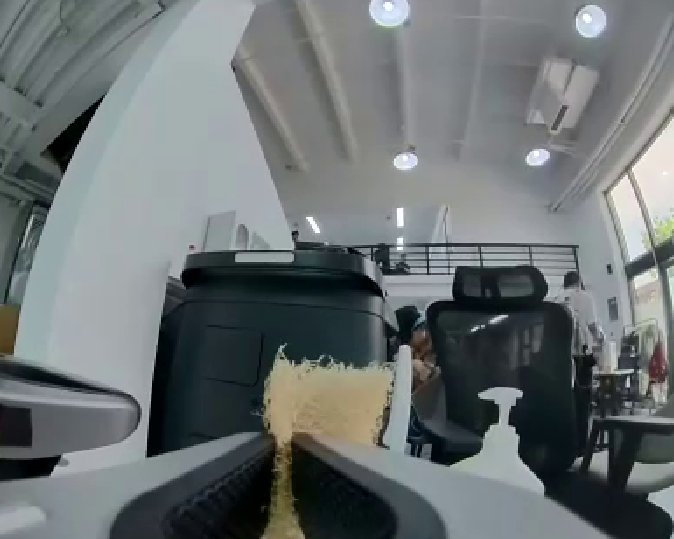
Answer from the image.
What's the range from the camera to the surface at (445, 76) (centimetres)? 431.1
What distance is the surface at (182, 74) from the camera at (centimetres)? 56.5
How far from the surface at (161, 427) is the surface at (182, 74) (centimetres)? 92.6
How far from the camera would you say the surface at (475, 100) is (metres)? 4.660
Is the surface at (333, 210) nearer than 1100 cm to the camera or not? Yes
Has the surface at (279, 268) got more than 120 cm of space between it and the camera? No
